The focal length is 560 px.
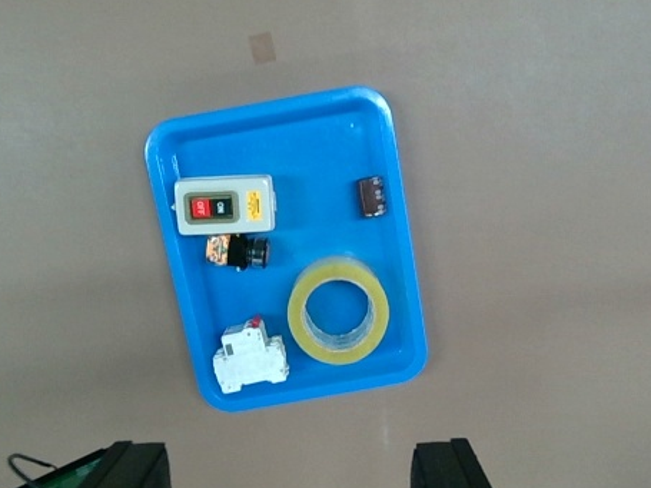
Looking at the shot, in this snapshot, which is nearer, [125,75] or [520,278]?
[125,75]

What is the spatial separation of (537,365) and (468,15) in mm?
411

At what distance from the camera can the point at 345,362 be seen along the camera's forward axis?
24.01 inches

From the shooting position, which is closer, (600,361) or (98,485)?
(98,485)

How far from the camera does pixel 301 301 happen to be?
23.47 inches

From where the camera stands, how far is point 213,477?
0.682m

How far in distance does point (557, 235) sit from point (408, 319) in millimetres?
199

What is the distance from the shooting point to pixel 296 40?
1.970ft

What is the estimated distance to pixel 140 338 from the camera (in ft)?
2.135

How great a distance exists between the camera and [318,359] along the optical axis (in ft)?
2.159

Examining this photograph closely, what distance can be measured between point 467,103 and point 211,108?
28.1cm

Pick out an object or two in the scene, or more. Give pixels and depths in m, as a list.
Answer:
- white breaker (252, 359): 0.617 m
- grey switch box (223, 205): 0.573 m
- blue tray (394, 198): 0.600 m
- tape (339, 311): 0.651 m

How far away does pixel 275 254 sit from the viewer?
0.637 meters

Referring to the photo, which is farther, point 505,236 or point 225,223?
point 505,236

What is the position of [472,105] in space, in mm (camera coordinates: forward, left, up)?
(614, -162, 152)

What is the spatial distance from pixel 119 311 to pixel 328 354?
0.822ft

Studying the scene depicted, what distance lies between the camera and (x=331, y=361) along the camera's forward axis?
0.606 metres

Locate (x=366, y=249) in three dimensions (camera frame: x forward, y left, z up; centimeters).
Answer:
(63.8, -4.8, -0.7)
